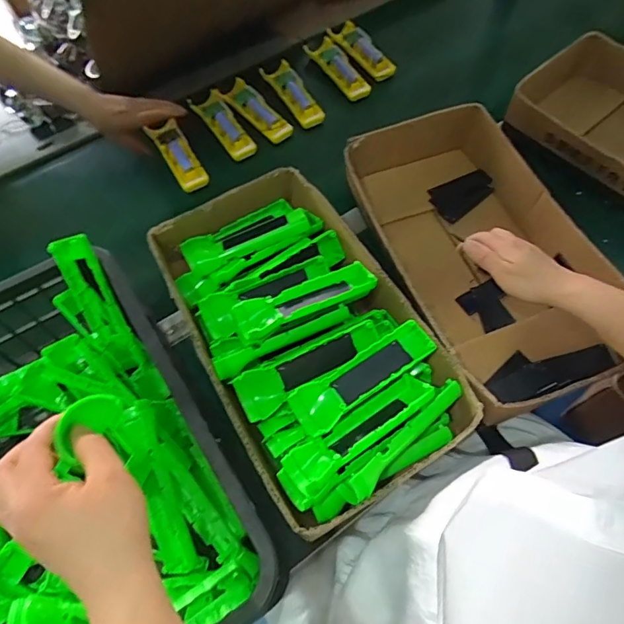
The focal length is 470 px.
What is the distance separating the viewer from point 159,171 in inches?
29.99

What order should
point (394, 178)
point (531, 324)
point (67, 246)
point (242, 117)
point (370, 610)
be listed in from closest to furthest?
point (370, 610)
point (67, 246)
point (531, 324)
point (394, 178)
point (242, 117)

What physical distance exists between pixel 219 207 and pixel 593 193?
574 millimetres

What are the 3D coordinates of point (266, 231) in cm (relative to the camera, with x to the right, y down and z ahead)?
(-6.1, -10.7, 62.4)

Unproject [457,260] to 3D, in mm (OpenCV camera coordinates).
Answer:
(196, -69, 631)

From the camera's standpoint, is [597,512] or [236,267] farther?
[236,267]

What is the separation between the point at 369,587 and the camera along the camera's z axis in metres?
0.449

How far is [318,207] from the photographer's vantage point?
0.637 metres

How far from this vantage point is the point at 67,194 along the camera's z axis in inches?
33.82

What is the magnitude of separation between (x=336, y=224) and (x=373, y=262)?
0.076 m

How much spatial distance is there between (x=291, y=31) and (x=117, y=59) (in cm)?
44.4

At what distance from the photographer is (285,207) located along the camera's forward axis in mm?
678

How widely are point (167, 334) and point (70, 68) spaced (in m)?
0.616

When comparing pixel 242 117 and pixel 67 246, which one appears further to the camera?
pixel 242 117

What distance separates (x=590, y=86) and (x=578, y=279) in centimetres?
54.6

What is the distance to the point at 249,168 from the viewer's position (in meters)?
0.763

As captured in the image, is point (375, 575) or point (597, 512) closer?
point (597, 512)

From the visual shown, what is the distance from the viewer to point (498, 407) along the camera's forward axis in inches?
18.74

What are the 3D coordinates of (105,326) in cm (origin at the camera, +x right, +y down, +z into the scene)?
(-23.8, 1.6, 54.0)

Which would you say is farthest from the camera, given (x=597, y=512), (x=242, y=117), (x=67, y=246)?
(x=242, y=117)

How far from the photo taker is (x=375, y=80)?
88.2 centimetres

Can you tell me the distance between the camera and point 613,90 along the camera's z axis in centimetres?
84.3
